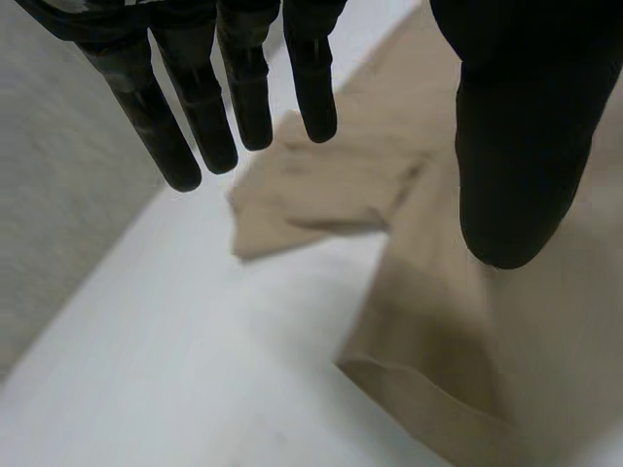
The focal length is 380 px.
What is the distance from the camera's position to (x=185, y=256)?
0.52 metres

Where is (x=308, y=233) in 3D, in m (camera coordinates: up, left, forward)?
(0.004, 0.004, 0.389)

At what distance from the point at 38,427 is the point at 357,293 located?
47.0cm

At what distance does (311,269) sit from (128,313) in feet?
1.02

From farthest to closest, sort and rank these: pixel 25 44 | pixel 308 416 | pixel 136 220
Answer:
pixel 136 220 → pixel 25 44 → pixel 308 416

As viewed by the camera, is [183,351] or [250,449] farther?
[183,351]

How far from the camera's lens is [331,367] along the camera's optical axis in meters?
0.29

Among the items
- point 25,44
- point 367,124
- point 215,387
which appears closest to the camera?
point 215,387

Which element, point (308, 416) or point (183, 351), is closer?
point (308, 416)

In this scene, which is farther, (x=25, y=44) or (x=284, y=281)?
(x=25, y=44)

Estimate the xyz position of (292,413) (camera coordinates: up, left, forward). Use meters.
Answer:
(-0.131, 0.015, 0.282)

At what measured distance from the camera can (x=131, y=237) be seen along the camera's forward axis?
0.69 m

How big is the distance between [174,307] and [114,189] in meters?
0.36

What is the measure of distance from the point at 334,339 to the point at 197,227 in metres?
0.33

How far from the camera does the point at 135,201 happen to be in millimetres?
731

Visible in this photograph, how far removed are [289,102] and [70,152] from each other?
1.270ft

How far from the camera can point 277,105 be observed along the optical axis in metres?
0.63

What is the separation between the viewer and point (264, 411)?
299 millimetres

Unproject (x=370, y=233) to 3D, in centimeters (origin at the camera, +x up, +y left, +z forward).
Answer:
(0.2, -5.1, 33.9)

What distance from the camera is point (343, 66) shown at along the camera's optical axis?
56.6 cm

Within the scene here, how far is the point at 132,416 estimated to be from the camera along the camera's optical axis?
1.277 ft

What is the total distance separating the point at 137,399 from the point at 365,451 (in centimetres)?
27.4

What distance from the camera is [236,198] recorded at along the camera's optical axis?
0.51 metres
